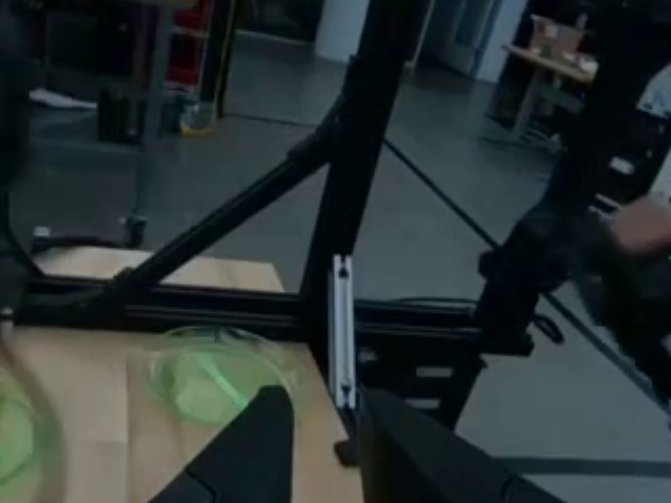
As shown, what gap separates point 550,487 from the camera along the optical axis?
2.007 metres

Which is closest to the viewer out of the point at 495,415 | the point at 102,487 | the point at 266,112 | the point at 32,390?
the point at 102,487

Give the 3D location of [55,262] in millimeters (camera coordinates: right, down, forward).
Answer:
(-316, 11, 743)

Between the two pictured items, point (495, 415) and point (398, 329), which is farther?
point (495, 415)

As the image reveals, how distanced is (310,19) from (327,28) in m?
0.159

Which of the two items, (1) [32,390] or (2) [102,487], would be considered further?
(1) [32,390]

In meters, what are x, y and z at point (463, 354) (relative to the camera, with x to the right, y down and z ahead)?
(0.146, 0.120, 0.798)

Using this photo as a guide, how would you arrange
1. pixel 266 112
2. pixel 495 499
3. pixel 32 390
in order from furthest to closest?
pixel 266 112, pixel 32 390, pixel 495 499

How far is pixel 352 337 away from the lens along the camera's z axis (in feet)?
2.223

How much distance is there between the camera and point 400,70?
63.8 centimetres

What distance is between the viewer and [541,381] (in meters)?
2.556

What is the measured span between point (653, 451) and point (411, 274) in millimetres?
1168

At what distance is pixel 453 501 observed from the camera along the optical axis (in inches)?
2.66

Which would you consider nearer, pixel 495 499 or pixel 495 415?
pixel 495 499

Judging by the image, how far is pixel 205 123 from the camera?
4.403 meters

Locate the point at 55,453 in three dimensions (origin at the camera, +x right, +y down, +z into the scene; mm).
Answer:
(-215, 155, 495)

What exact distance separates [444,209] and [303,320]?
331.2 centimetres

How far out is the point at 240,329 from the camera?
717mm

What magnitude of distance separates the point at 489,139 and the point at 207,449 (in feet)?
18.472

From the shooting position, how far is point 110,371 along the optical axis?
1.977 ft

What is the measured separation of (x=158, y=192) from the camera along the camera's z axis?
3200 mm

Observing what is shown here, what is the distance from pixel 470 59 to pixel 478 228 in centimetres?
320.5
